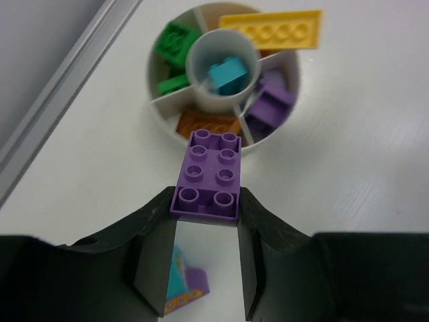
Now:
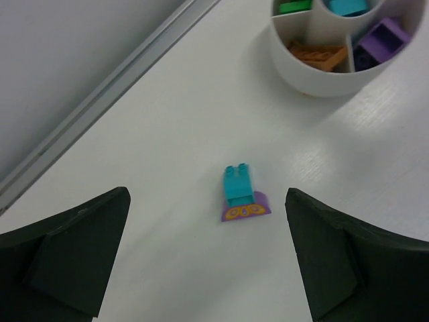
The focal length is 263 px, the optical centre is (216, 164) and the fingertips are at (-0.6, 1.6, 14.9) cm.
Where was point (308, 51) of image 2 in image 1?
[203, 122]
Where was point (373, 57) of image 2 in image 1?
[266, 123]
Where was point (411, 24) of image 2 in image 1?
[292, 83]
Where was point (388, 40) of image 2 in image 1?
[276, 102]
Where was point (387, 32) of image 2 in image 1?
[272, 98]
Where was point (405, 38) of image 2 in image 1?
[290, 100]
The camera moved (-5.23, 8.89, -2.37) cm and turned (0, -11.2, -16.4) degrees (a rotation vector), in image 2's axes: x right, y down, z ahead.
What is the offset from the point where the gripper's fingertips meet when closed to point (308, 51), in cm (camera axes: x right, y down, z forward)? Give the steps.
Same point in image 1: (203, 122)
Lens distortion: small
Corrected for the turn = (203, 122) rotated by (0, 11.2, 16.4) degrees = (267, 127)
Shift in y = 127 − 51 = 76 px
Pixels from centre = 127 − 164 = -37 px
Depth = (focal length × move down − pixels from centre × move ahead) / shift = (263 × 8.89 − (-37) × (-2.37)) / 76 = (2338.07 − 87.69) / 76 = 2250.38 / 76 = 29.6 cm
Right of the camera ≈ 10.5 cm
Down from the camera ≈ -12.9 cm
From the fingertips = (right, down, depth) − fingertips = (10.5, -12.9, 29.6) − (-0.6, 1.6, 14.9) = (11.1, -14.5, 14.7) cm
If I closed now, would that point be between the fingertips? no
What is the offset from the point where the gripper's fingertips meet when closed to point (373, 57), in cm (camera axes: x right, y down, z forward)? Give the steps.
Same point in image 1: (266, 123)
Lens distortion: small
Corrected for the turn = (266, 123) rotated by (0, 11.2, 16.4) degrees = (332, 145)
Shift in y = 145 − 57 = 88 px
Pixels from centre = 145 − 164 = -19 px
Depth = (focal length × move down − pixels from centre × move ahead) / shift = (263 × 8.89 − (-19) × (-2.37)) / 88 = (2338.07 − 45.03) / 88 = 2293.04 / 88 = 26.1 cm
Right of the camera ≈ 15.8 cm
Down from the camera ≈ -10.8 cm
From the fingertips = (right, down, depth) − fingertips = (15.8, -10.8, 26.1) − (-0.6, 1.6, 14.9) = (16.4, -12.4, 11.2) cm
If I closed now, would that point be between the fingertips? no
